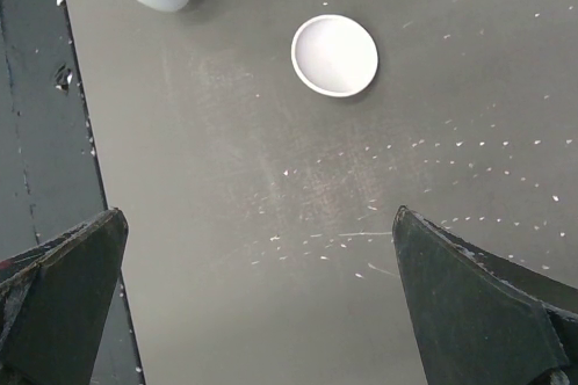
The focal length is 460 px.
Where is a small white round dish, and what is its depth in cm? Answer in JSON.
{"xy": [333, 50], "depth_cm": 27.7}
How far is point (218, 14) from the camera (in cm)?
31.6
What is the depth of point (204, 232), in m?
0.30
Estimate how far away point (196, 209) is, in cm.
30.2
